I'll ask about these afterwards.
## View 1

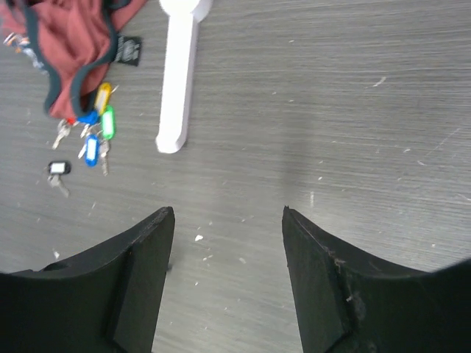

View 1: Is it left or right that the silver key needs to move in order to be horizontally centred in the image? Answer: right
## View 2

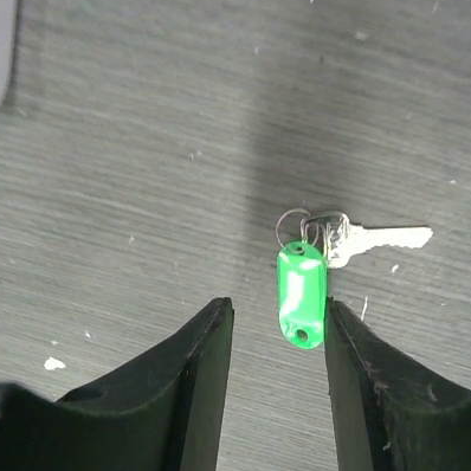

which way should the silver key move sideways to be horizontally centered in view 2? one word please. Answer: left
